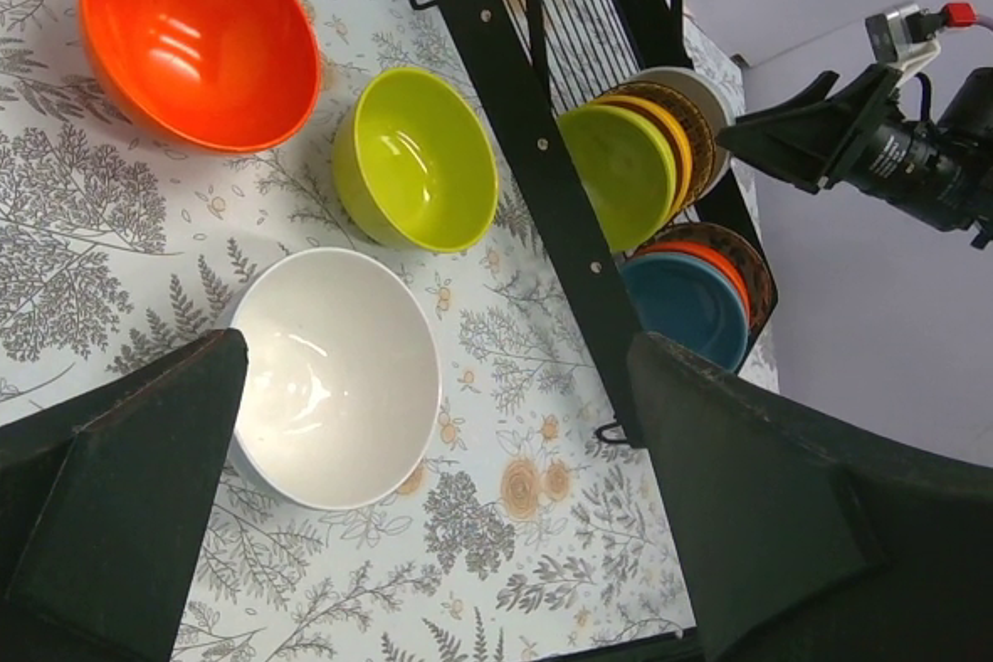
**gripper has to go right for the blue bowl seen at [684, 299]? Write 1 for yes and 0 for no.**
1

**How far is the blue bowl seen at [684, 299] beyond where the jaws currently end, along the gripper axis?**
22.7 cm

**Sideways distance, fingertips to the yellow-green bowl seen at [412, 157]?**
left 2.0 cm

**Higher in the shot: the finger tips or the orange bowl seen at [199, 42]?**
the orange bowl seen at [199, 42]

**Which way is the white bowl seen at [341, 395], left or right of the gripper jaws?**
left

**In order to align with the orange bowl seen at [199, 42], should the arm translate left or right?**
left

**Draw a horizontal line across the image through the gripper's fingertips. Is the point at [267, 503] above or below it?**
below

